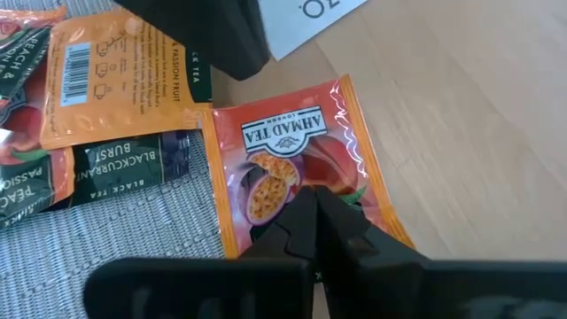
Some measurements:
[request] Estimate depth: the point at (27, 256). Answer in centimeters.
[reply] 11
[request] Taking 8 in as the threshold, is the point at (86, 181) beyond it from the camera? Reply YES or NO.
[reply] NO
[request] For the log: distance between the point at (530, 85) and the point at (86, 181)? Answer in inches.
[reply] 7
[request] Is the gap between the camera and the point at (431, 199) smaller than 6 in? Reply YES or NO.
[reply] YES
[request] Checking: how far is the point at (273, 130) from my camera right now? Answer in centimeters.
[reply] 11
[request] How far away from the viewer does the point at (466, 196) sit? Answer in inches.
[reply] 4
